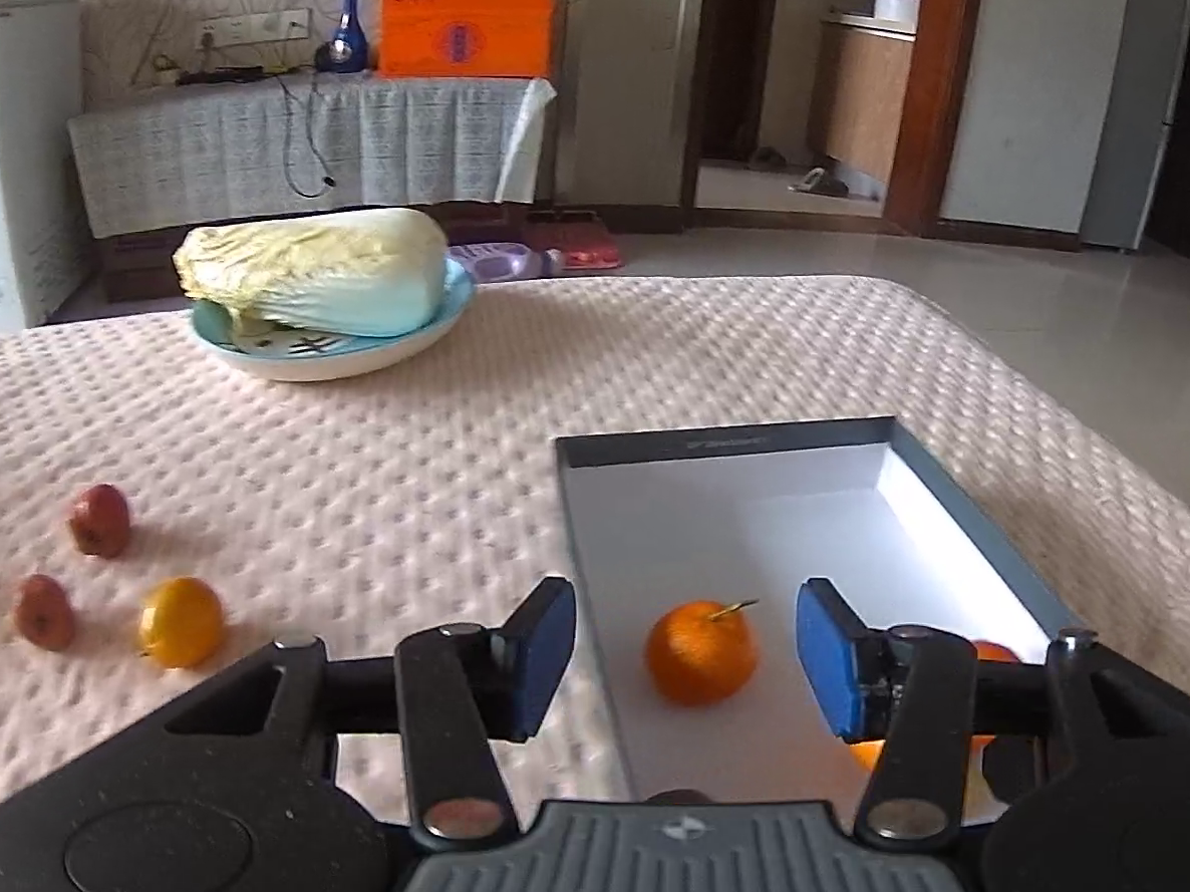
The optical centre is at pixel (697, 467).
Input: Give me the signed offset of the cabbage from the camera along each of the axes x right, y down, z forward, in m.
Output: (-0.197, -0.094, 0.429)
